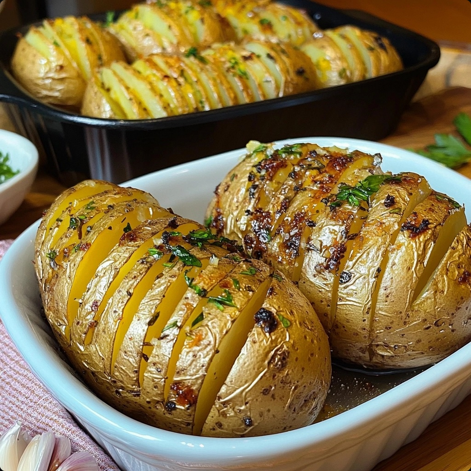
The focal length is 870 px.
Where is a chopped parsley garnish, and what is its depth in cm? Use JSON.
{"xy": [359, 190], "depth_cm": 30.5}
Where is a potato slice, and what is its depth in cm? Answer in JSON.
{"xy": [371, 264], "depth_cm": 28.4}
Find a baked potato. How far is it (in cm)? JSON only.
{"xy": [176, 318], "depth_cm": 25.9}
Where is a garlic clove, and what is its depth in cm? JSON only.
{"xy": [59, 452], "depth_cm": 27.5}
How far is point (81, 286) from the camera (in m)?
0.276
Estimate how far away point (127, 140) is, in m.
0.404
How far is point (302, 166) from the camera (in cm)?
32.5
